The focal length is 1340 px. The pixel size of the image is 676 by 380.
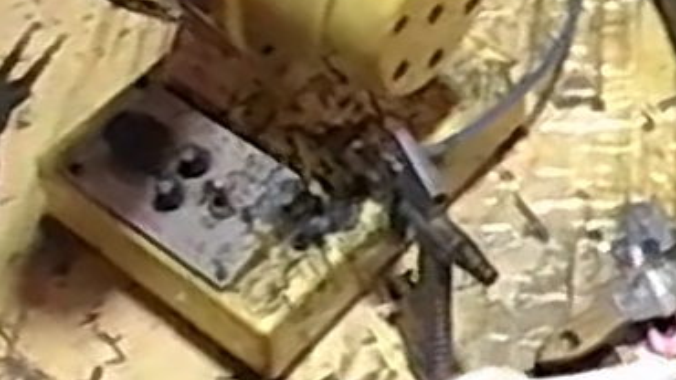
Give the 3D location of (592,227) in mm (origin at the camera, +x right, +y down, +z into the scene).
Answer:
(138, 20, 724)

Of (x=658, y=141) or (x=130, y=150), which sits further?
(x=658, y=141)

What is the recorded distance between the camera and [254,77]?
685 mm

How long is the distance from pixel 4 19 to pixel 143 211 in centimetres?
23.1

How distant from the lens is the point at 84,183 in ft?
2.21

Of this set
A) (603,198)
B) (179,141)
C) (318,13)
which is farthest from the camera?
(603,198)

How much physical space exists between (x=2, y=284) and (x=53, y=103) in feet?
0.41

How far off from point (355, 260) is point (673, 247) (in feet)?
0.55

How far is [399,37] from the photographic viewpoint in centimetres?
58.7

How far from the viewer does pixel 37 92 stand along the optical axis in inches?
31.20

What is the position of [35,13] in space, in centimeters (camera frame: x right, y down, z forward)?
(-18.9, -11.0, 83.2)

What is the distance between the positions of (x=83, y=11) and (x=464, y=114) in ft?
0.89

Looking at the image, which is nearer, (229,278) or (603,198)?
(229,278)

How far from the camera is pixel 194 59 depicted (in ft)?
2.28

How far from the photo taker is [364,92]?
70.6 centimetres

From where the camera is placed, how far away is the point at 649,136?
0.75m

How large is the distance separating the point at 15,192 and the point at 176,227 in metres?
0.15

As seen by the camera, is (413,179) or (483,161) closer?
(413,179)

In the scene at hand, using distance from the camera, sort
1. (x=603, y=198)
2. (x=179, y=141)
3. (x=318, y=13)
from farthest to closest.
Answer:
(x=603, y=198) > (x=179, y=141) > (x=318, y=13)

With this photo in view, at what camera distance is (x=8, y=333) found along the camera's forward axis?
2.298 ft

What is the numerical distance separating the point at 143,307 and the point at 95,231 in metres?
0.05

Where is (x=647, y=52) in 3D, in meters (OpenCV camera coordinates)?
(0.185, -0.082, 0.796)

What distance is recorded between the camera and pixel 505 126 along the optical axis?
2.442ft
